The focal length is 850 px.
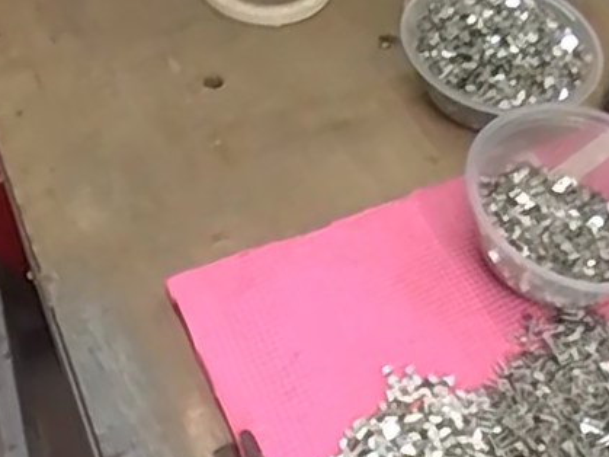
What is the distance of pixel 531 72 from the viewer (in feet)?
1.642

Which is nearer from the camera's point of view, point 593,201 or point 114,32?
point 593,201

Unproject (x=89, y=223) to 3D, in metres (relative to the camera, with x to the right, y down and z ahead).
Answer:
(-0.122, -0.003, 0.487)

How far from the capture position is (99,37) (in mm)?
561

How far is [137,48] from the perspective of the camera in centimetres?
55.9

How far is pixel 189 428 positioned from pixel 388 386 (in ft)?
0.323

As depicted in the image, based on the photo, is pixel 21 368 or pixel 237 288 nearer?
pixel 237 288

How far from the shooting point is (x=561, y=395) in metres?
0.430

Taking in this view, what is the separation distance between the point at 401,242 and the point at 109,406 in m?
0.178

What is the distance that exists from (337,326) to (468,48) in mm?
188

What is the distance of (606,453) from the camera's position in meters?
0.414

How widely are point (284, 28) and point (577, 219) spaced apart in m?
0.242

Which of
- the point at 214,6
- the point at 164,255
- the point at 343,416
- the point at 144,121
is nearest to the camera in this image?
the point at 343,416

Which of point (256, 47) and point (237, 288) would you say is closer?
point (237, 288)

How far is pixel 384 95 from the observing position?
1.835ft

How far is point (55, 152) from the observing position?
0.509 m

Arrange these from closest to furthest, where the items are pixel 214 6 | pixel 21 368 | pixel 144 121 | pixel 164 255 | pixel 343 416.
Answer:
pixel 343 416 < pixel 164 255 < pixel 144 121 < pixel 214 6 < pixel 21 368

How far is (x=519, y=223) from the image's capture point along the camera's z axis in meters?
0.460

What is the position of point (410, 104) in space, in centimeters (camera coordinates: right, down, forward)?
(7.0, -8.2, 55.8)

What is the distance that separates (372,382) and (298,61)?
23.8cm

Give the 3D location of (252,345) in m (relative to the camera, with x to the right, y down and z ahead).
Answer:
(-0.026, 0.058, 0.436)

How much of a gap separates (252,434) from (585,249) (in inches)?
7.90

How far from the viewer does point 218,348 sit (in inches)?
17.14
